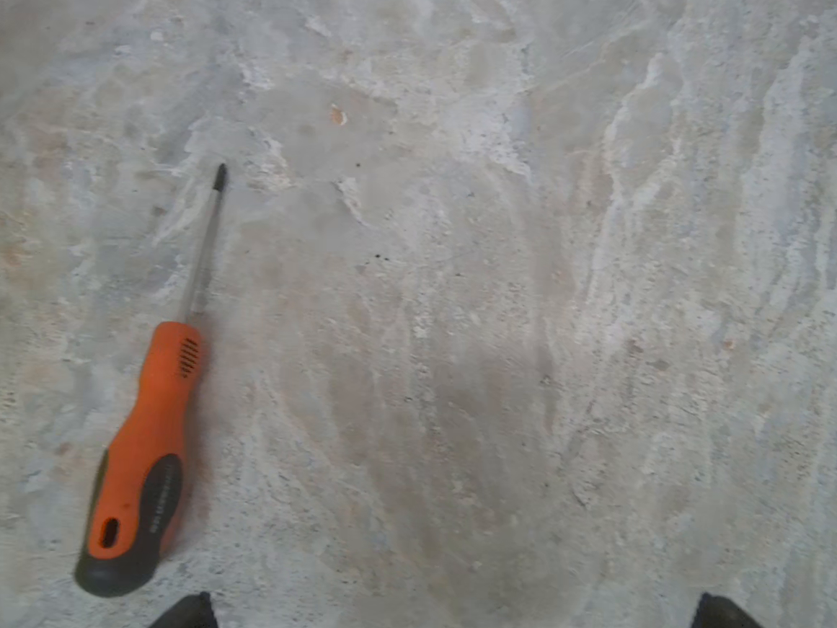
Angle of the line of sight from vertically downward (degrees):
21
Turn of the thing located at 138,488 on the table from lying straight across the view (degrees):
85
